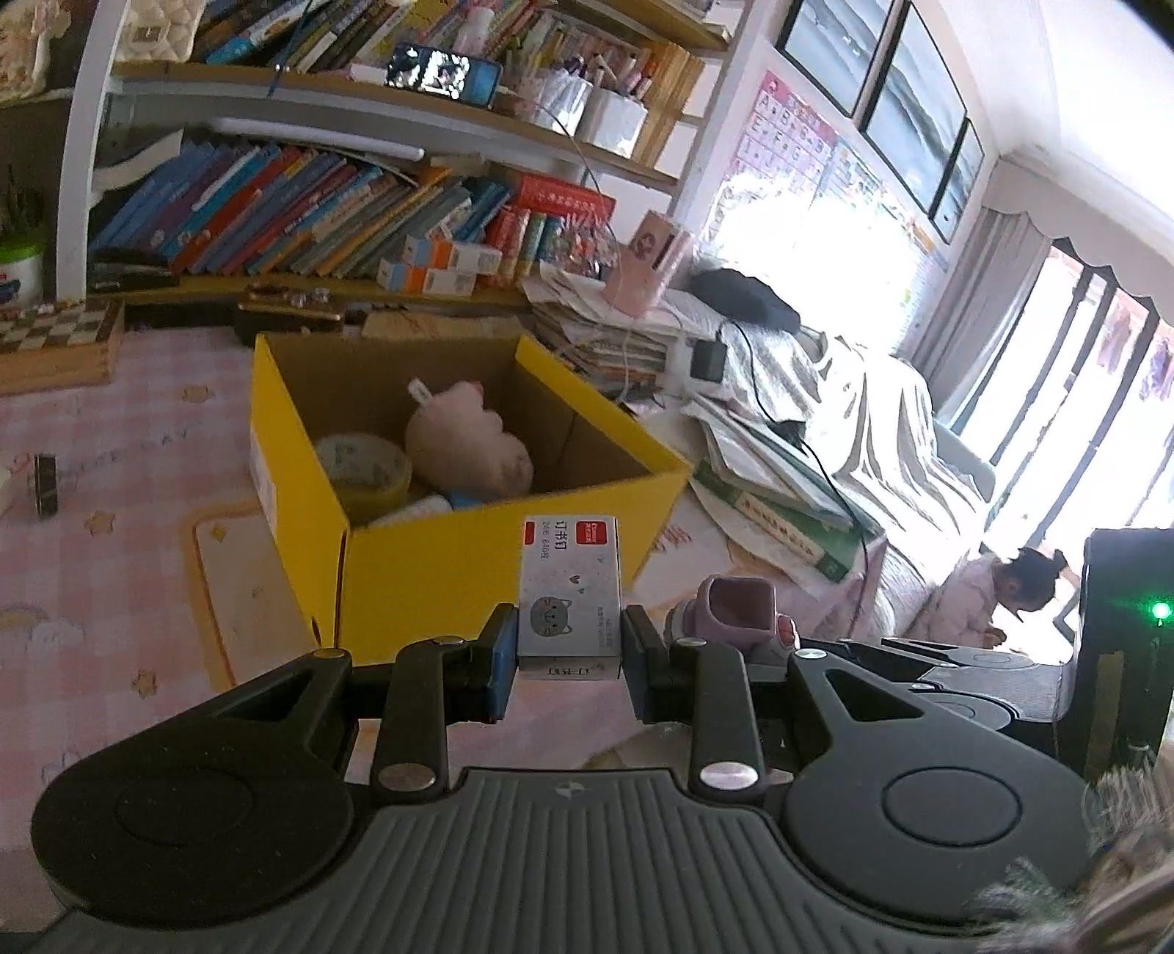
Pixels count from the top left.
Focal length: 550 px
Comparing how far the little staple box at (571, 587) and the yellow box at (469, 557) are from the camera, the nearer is the little staple box.
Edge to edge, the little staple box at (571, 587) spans 1.0 inches.
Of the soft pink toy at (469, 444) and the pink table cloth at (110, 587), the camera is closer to the pink table cloth.
